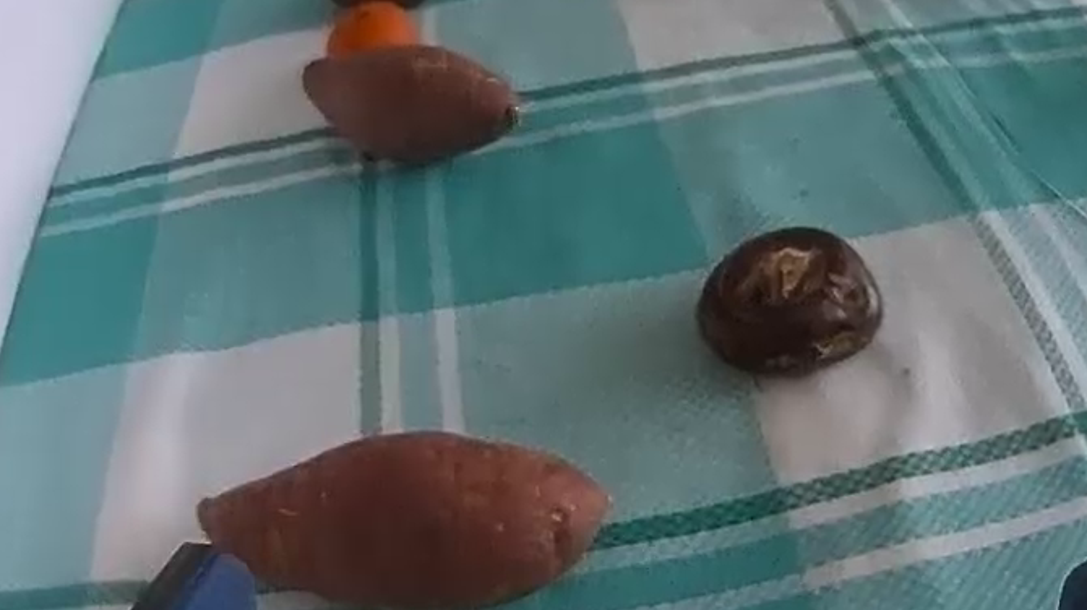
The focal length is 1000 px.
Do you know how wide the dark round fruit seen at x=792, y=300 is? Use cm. 4.6cm
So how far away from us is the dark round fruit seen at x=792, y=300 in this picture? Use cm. 24.6cm
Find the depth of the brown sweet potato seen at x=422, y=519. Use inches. 7.7in
